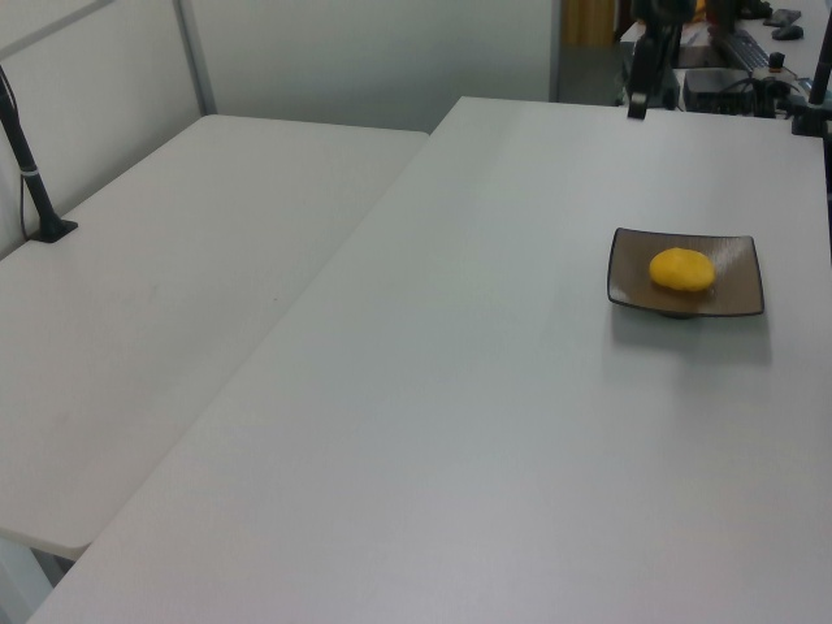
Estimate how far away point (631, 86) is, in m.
0.952
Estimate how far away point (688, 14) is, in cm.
93.2
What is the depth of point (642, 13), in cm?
94.0
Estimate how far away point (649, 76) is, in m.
0.938
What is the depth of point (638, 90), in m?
0.952
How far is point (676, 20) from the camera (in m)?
0.930
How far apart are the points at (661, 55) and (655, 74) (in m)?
0.024
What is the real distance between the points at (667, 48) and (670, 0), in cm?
6.1
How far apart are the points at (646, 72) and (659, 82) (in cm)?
12.7
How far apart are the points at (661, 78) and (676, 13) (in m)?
0.131
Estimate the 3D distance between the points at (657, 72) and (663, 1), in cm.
8.1
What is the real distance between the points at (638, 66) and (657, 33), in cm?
4.6
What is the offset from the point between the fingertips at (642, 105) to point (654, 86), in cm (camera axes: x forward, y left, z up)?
2.3, -2.2, 3.2
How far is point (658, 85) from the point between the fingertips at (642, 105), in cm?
4.7
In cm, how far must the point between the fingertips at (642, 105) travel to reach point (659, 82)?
4.8
